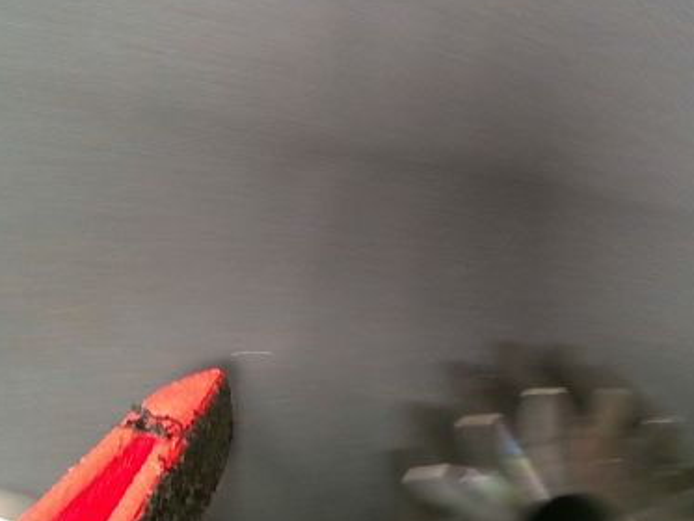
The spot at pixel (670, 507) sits ten centimetres from the camera.
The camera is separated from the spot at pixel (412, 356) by twelve centimetres.
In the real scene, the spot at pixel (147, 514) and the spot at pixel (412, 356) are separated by five centimetres, point to point.
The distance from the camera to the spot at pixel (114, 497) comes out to eight centimetres.
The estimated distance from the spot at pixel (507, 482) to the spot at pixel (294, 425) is four centimetres.
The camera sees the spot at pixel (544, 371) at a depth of twelve centimetres.
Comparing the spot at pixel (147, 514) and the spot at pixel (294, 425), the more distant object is the spot at pixel (294, 425).
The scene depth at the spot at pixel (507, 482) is ten centimetres.
